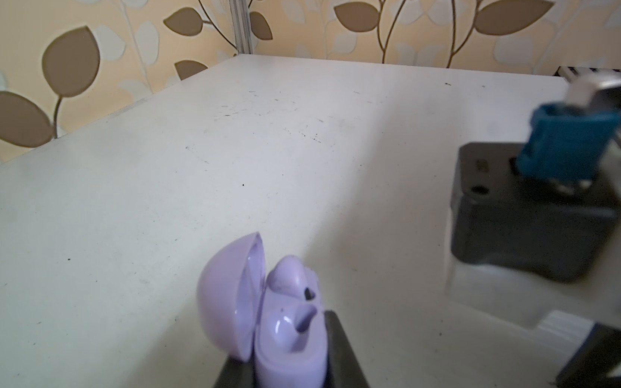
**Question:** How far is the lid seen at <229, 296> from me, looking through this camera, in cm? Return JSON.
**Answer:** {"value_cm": 7}

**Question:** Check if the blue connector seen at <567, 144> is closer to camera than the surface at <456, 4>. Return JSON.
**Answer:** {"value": true}

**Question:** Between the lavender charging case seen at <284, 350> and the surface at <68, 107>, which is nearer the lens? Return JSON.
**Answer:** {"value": "lavender charging case seen at <284, 350>"}

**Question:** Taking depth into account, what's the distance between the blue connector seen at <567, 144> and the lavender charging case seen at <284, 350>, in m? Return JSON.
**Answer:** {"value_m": 0.09}

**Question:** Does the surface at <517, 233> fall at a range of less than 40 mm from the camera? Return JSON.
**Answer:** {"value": false}

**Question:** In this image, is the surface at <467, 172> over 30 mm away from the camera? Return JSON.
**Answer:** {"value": true}

